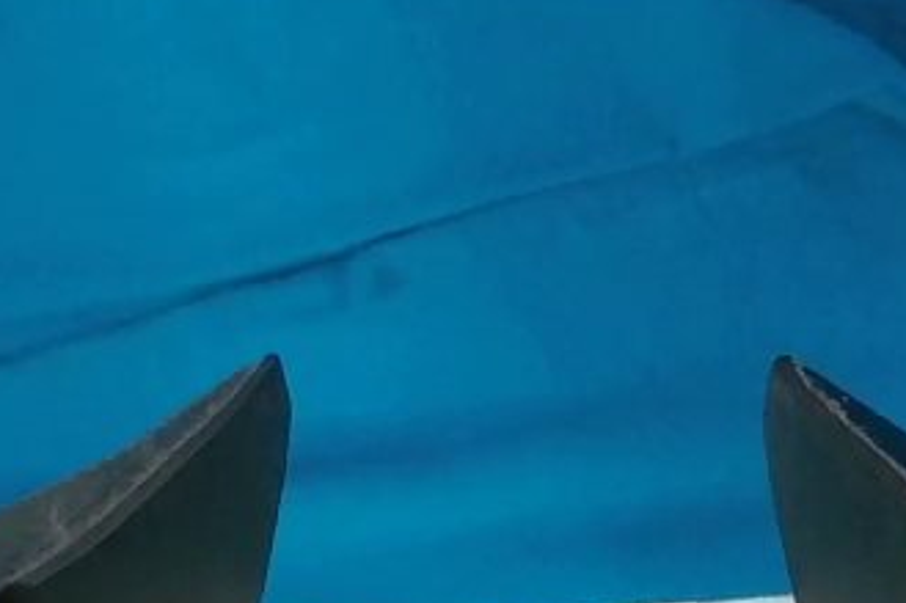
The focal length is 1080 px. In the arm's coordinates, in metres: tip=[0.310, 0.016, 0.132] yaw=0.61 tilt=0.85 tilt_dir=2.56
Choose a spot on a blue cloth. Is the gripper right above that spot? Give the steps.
Blue cloth: at (587, 72)
Going straight down, the gripper lands at: (721, 283)
Error right in the image ≈ -0.032 m
Error up in the image ≈ 0.050 m
Image right, in the arm's axes = (cos(yaw), sin(yaw)) = (cos(0.61), sin(0.61)) = (0.820, 0.573)
Image up, in the arm's axes = (-sin(yaw), cos(yaw)) = (-0.573, 0.820)
Move = error right × image right + error up × image up = -0.032 × (0.820, 0.573) + 0.050 × (-0.573, 0.820) = (-0.055, 0.023) m
Goal = tip + move = (0.310, 0.016) + (-0.055, 0.023) = (0.255, 0.039) m
Distance to move = √((-0.055)² + 0.023²) = 0.060 m
Lined up (within 0.02 m)? 0.060 ≥ 0.02, so no
